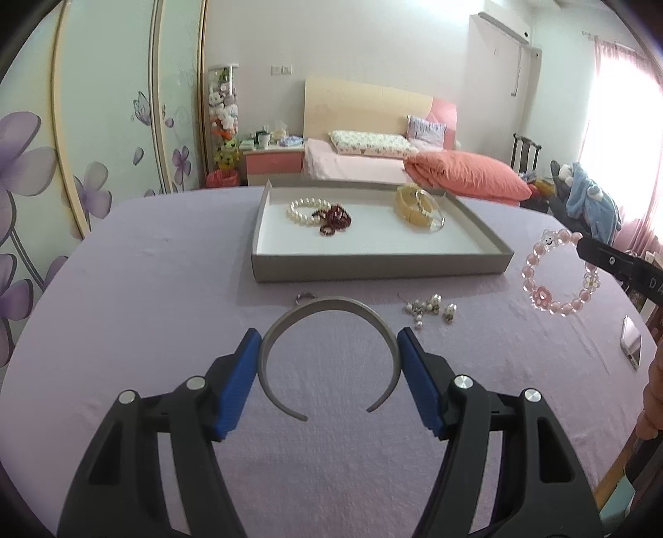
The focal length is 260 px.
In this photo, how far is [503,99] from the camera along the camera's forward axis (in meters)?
1.902

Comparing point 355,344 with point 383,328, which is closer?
point 383,328

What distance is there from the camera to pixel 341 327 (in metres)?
0.219

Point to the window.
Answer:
(622, 123)

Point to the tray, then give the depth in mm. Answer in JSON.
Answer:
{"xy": [373, 272], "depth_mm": 262}

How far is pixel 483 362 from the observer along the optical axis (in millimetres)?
193

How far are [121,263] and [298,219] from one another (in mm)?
261

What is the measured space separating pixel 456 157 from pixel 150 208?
144.8 centimetres

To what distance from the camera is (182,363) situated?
0.172 m

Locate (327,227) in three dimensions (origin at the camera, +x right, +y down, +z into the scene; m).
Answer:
(-0.004, -0.058, 0.339)

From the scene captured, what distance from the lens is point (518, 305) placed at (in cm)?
25.3

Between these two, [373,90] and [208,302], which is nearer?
[208,302]

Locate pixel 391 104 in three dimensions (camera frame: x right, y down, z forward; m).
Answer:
(0.538, -1.471, 1.874)

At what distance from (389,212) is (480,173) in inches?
44.27

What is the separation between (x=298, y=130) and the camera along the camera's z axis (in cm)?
197.3

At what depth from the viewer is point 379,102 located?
1847 mm

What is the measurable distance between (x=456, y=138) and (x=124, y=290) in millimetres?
2900

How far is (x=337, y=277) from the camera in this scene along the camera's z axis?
0.261 meters

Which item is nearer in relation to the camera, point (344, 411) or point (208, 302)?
point (344, 411)
